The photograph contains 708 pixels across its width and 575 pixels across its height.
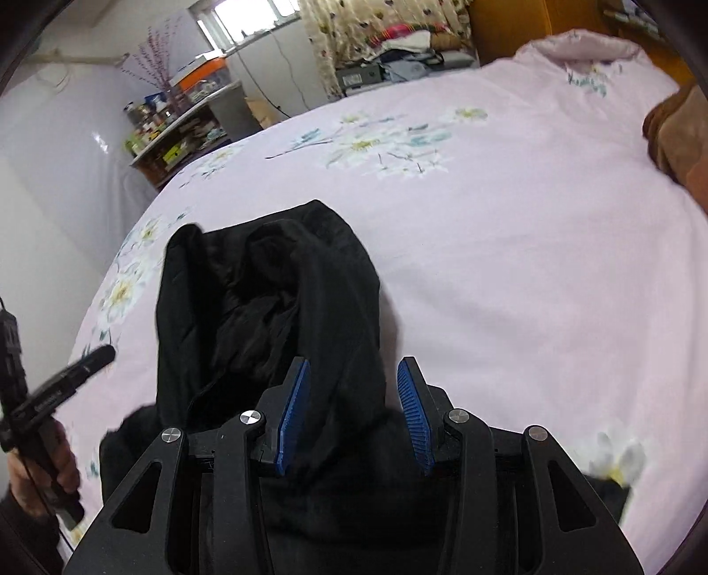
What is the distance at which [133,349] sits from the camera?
0.343m

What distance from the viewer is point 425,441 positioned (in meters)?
0.072

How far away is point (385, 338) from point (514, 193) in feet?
0.741

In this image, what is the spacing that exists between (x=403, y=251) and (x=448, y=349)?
113mm

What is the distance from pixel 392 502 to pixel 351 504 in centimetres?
2.6

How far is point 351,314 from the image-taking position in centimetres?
16.4

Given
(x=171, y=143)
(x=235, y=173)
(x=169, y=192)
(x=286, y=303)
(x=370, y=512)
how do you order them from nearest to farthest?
(x=370, y=512) → (x=286, y=303) → (x=235, y=173) → (x=169, y=192) → (x=171, y=143)

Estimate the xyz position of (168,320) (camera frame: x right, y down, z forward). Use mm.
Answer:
(-186, 24, 232)

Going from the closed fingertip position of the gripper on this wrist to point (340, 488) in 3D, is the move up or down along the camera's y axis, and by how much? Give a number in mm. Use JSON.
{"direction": "down", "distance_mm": 84}

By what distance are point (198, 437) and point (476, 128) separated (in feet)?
1.701

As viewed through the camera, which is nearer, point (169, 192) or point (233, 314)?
point (233, 314)

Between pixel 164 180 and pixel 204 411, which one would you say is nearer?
pixel 204 411

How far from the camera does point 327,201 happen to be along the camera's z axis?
0.366m

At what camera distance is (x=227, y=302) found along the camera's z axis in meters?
0.259

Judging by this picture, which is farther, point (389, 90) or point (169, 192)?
point (169, 192)

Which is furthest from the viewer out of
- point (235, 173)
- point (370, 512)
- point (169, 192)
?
point (169, 192)

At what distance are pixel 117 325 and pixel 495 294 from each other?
2.030 feet

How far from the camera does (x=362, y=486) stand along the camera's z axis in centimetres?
14.0

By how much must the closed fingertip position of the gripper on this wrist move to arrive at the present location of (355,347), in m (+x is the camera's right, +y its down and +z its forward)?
(0.001, -0.007, 0.031)

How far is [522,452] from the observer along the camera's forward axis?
0.198 ft

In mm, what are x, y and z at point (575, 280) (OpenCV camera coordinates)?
(201, -16, 184)

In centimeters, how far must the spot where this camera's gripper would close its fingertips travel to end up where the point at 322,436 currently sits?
5.4

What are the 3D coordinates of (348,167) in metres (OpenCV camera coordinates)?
(-0.005, -0.207, 0.402)

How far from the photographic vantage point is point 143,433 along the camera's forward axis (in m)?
0.216

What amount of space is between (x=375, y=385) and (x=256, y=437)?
0.327 feet

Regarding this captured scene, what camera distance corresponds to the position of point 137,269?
18.96 inches

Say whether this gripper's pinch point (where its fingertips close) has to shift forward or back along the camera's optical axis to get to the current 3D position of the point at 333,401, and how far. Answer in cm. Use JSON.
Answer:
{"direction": "forward", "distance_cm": 2.1}
